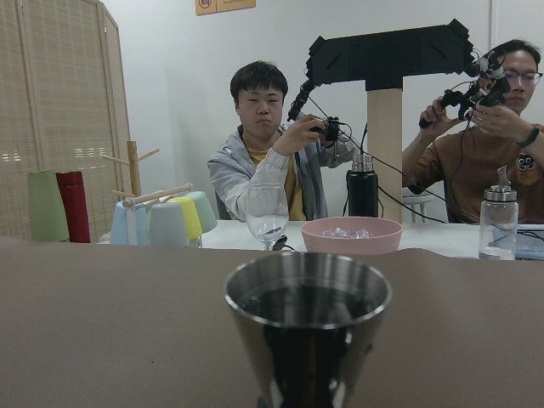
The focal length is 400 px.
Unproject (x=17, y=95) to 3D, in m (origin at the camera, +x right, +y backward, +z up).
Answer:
(-0.919, -1.418, 0.398)

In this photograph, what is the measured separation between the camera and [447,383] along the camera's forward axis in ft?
0.90

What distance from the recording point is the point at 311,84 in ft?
3.89

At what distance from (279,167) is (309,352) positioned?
3.440 ft

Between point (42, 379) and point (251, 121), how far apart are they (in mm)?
1233

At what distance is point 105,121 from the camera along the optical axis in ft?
6.06

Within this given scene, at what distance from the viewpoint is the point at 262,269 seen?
0.773 feet

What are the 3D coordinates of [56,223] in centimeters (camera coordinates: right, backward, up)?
(-44.9, -82.1, -3.7)

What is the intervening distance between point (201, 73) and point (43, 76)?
1.20 metres

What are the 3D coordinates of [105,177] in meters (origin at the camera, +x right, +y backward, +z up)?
(-0.779, -1.850, 0.135)

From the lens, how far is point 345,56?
3.622 ft

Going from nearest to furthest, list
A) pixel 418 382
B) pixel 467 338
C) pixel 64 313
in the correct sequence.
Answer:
pixel 418 382 < pixel 467 338 < pixel 64 313

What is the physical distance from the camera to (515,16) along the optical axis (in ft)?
6.85

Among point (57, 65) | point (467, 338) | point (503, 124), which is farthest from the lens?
point (57, 65)

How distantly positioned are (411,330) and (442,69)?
895 mm

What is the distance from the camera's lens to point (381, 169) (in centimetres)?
112.5

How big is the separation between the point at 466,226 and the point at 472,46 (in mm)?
490

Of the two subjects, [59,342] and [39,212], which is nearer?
[59,342]

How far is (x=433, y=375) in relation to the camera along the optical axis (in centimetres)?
28.5

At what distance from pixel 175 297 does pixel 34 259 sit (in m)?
0.32

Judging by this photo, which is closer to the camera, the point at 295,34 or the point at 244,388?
the point at 244,388

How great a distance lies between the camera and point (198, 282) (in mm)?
494

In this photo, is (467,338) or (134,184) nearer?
(467,338)
